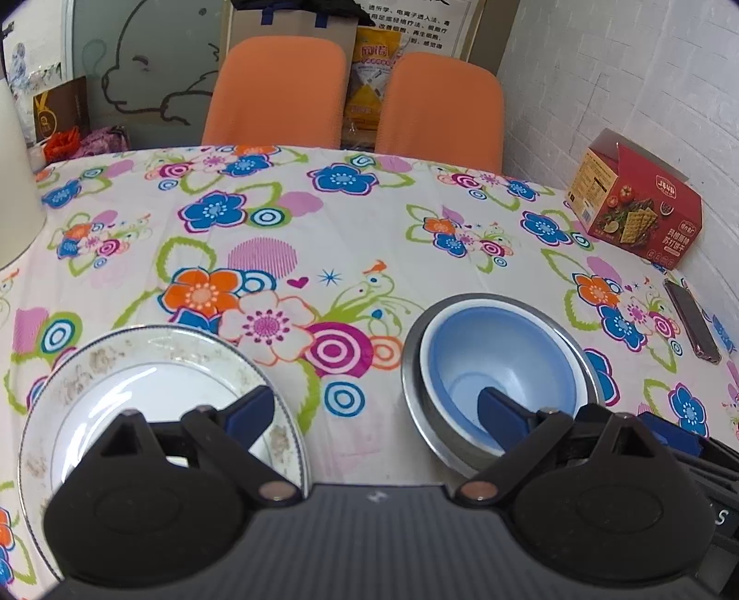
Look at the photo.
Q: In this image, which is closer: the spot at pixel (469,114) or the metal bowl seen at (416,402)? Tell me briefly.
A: The metal bowl seen at (416,402) is the nearer one.
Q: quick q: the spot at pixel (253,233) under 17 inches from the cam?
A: Yes
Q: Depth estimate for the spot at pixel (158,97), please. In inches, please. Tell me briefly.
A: 40.9 inches from the camera.
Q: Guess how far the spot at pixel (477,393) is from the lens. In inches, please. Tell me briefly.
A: I'd say 9.1 inches.
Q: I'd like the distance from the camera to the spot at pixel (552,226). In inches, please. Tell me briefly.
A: The camera is 17.5 inches from the spot at pixel (552,226).
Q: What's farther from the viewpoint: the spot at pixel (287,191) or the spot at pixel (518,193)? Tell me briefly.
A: That would be the spot at pixel (518,193).
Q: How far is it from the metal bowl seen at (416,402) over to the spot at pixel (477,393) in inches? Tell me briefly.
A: I get 3.1 inches.
